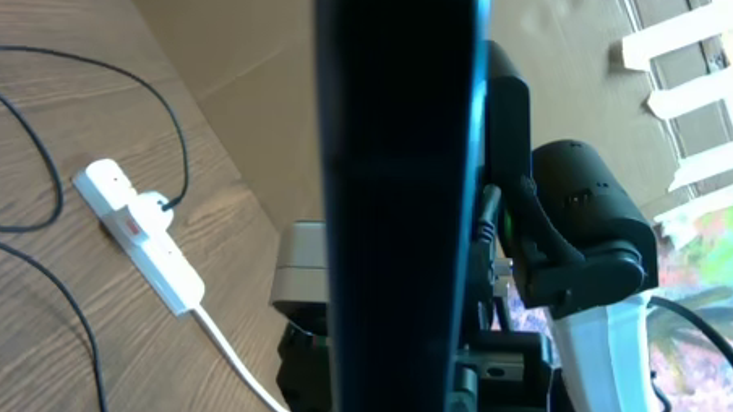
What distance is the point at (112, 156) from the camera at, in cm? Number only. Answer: 70.3
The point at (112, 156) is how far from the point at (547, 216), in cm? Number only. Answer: 61.7
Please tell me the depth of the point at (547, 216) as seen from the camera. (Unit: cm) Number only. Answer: 25.3
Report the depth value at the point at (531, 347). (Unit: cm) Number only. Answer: 19.0
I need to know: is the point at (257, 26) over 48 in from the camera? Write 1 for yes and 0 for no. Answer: 0
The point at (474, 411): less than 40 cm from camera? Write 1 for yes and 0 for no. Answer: 1
